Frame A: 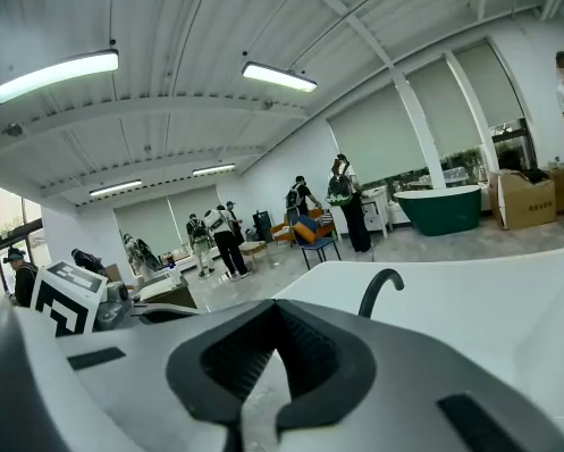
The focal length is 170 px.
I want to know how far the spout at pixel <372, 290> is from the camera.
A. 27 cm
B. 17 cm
A
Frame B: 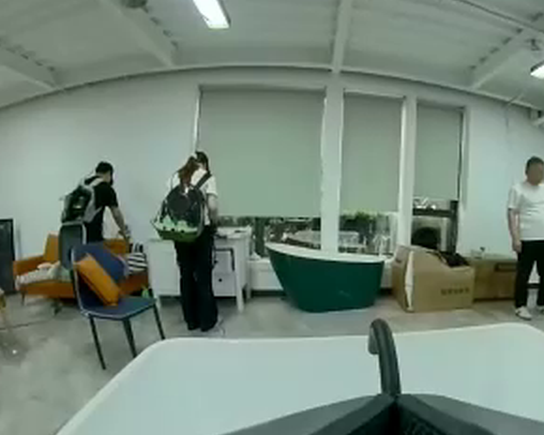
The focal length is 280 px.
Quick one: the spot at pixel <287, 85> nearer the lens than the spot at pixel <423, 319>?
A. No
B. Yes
A
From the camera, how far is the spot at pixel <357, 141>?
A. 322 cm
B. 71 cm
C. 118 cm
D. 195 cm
A
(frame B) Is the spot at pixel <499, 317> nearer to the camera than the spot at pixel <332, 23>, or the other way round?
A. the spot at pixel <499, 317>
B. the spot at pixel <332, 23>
A
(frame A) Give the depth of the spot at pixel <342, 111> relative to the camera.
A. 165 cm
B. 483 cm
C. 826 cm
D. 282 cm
D
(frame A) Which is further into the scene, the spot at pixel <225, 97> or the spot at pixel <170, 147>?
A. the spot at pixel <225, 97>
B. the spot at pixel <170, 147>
B
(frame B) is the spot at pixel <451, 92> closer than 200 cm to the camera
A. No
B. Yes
A
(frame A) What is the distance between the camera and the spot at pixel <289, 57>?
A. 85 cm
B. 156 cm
B
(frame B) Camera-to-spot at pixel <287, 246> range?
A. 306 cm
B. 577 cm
A
